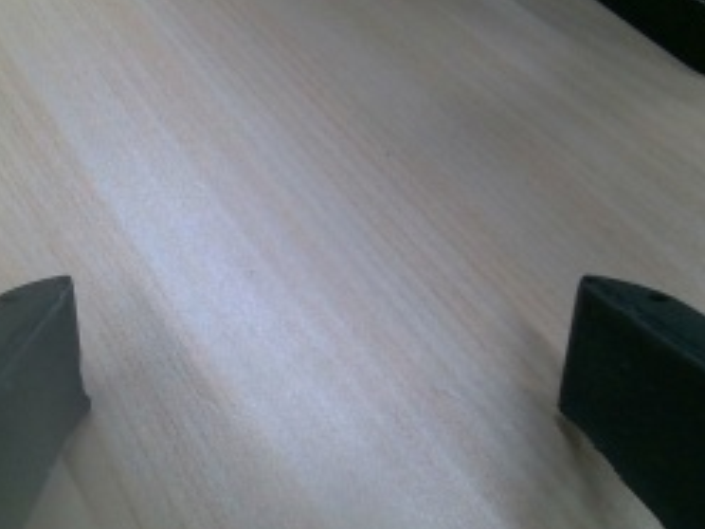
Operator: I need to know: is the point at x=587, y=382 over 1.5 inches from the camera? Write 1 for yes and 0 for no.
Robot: 1
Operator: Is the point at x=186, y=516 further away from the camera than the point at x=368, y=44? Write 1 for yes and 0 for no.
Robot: 0
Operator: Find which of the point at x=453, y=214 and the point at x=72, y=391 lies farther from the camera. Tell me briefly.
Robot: the point at x=453, y=214
